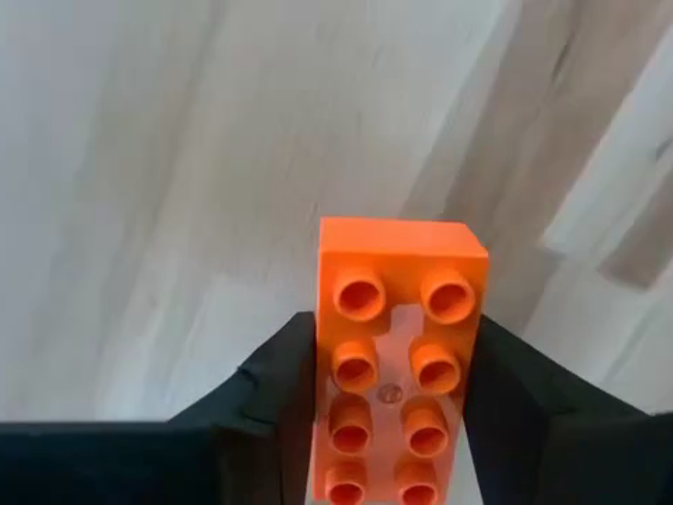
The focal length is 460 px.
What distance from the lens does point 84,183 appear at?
5.06 inches

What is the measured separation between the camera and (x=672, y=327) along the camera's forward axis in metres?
0.151

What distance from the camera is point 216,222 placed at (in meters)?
0.134

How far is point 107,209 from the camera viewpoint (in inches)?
5.17

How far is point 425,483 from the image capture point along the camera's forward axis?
0.097 meters

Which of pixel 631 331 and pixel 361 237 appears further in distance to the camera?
pixel 631 331

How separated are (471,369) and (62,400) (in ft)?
0.451

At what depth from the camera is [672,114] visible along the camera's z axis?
12.7 centimetres

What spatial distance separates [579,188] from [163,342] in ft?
0.453

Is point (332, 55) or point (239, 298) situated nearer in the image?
point (332, 55)

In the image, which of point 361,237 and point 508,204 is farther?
point 508,204

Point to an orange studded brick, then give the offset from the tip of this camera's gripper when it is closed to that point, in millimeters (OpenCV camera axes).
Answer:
[398,274], offset (0, -16, -24)

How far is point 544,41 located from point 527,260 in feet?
0.206

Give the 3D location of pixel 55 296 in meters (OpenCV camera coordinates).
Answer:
(-0.086, 0.014, 0.140)

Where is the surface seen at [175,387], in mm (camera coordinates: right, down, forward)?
(-54, 45, 153)

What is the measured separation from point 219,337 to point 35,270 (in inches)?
2.28

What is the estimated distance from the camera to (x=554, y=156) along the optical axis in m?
0.130

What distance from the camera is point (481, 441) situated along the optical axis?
83 millimetres
